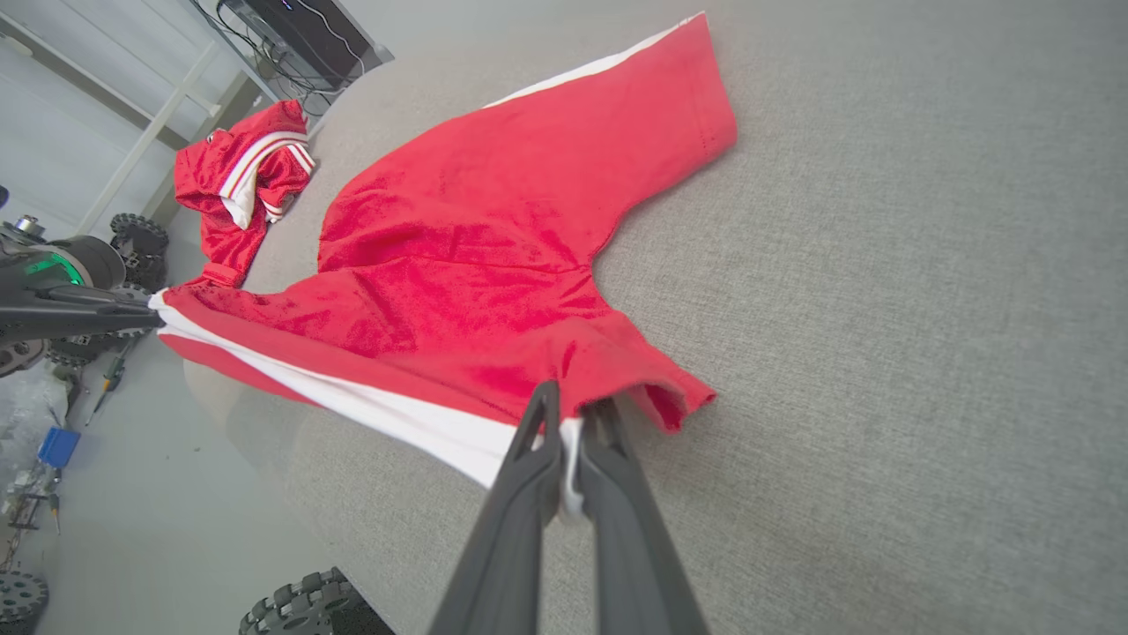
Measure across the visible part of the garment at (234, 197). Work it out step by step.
Actual size ≈ 13.7 cm
Edges: (184, 205), (303, 187)
Size in pixels = sqrt((303 - 184)^2 + (205 - 187)^2) = 120 px
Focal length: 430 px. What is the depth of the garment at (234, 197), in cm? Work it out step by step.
Depth = focal length * actual size / size in pixels = 430 * 13.7 / 120 = 49.1 cm
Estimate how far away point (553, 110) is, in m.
0.300
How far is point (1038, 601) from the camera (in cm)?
12.2
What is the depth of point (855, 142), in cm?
20.5
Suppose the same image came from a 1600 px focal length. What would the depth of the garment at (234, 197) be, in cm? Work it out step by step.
Depth = focal length * actual size / size in pixels = 1600 * 13.7 / 120 = 182.7 cm
